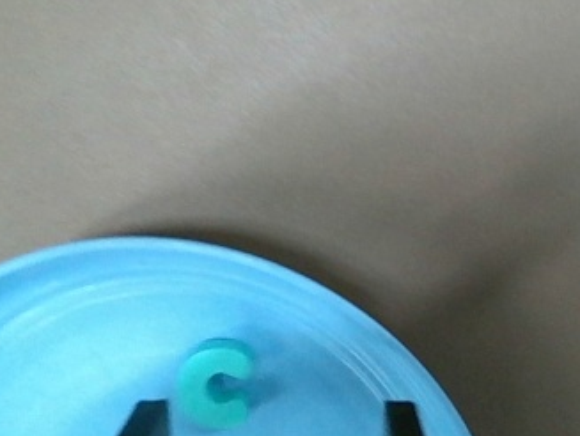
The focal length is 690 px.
(1) Taking 30 centimeters as the threshold, is point (x=15, y=7) beyond it from the camera?
A) No
B) Yes
Solution: A
(2) Estimate depth: point (x=506, y=332).
A) 38 centimeters
B) 21 centimeters
Solution: B
(3) Between point (x=293, y=110) and point (x=77, y=84), what's the distance?
A) 10 centimeters
B) 6 centimeters
C) 16 centimeters
Solution: B
(4) depth from camera for point (x=357, y=280)
A) 11 centimeters
B) 38 centimeters
C) 6 centimeters
D) 21 centimeters
Solution: D
(5) Length of the straight line joining point (x=428, y=41) and point (x=506, y=332)?
A) 18 centimeters
B) 9 centimeters
C) 4 centimeters
Solution: B
(6) In this picture, how far from the camera is point (x=288, y=32)?
A) 61 centimeters
B) 11 centimeters
C) 20 centimeters
D) 35 centimeters
Solution: C
(7) Point (x=15, y=7) from point (x=357, y=280), distance?
A) 28 centimeters
B) 13 centimeters
Solution: B
(8) If I'm looking through this camera, how far away is point (x=77, y=84)?
A) 37 centimeters
B) 20 centimeters
Solution: B
